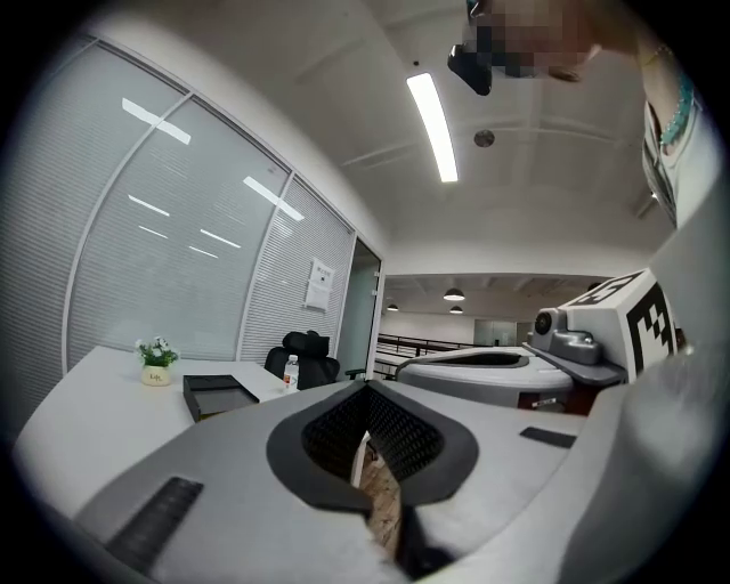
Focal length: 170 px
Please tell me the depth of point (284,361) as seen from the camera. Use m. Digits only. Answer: 1.11
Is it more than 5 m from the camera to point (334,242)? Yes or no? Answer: no
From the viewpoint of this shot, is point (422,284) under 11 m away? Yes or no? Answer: yes
